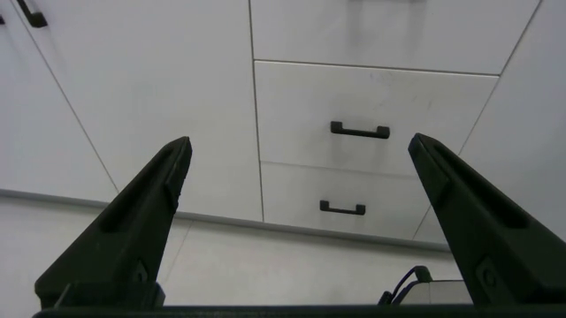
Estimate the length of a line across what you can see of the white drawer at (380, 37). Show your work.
True size ≈ 36.8 cm
Endpoints: (253, 37), (519, 37)
Size in pixels = 519 - 253 = 266 px
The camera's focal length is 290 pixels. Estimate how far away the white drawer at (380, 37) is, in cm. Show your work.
Depth = focal length × true size / size in pixels = 290 × 36.8 / 266 = 40.1 cm
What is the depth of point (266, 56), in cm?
45.0
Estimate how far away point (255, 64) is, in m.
0.459
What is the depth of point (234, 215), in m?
0.713
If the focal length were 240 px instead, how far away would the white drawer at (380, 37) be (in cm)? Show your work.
Depth = focal length × true size / size in pixels = 240 × 36.8 / 266 = 33.2 cm
